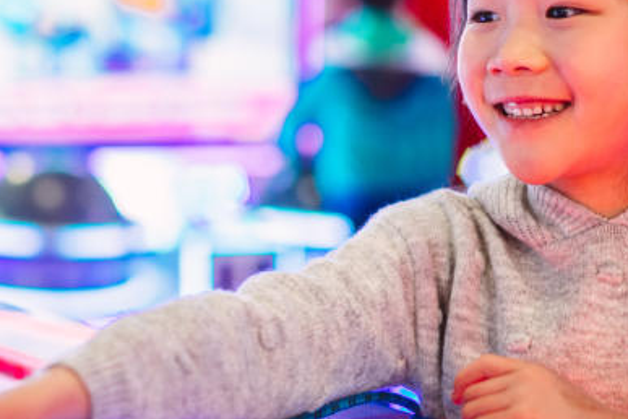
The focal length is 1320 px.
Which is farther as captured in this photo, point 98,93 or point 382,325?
point 98,93

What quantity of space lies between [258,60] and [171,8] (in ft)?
0.78

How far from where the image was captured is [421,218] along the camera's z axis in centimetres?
95

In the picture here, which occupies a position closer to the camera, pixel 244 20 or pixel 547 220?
pixel 547 220

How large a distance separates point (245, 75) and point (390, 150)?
1.91ft

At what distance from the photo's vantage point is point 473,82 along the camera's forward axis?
0.89m

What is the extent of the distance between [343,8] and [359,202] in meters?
1.34

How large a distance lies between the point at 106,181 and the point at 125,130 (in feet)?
1.63

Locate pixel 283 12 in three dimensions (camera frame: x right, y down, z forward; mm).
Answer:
(-67, -423, 2829)

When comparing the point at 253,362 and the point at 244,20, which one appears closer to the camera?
the point at 253,362

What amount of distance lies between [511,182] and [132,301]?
71.5 inches

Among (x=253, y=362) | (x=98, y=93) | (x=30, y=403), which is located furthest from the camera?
(x=98, y=93)

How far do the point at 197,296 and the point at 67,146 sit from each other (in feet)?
6.03

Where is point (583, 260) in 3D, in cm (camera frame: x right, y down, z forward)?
(18, 3, 90)

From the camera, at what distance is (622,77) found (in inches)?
33.4

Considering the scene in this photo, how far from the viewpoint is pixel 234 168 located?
327cm

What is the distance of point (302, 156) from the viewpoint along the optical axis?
11.0 ft

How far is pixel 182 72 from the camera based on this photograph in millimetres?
2703

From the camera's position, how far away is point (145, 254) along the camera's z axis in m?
2.71

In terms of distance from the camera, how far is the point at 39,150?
2.53 m

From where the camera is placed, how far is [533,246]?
925 millimetres

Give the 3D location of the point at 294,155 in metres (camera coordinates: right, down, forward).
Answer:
(-0.05, -0.13, 3.24)

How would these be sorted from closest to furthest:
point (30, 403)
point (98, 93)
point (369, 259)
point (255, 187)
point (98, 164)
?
1. point (30, 403)
2. point (369, 259)
3. point (98, 93)
4. point (98, 164)
5. point (255, 187)
